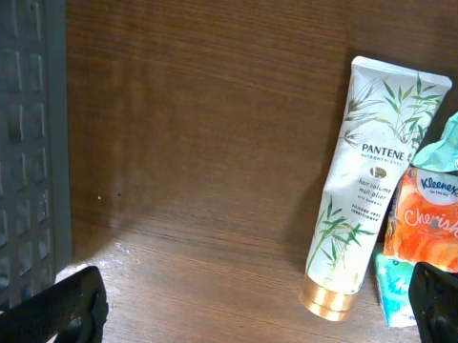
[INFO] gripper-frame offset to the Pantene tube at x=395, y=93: Right by 10.4 centimeters, up by 2.3 centimeters, forward by 16.6 centimeters
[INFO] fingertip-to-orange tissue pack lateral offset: Right by 13.6 centimeters
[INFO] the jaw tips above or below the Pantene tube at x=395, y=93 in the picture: Below
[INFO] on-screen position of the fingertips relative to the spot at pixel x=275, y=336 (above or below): Above
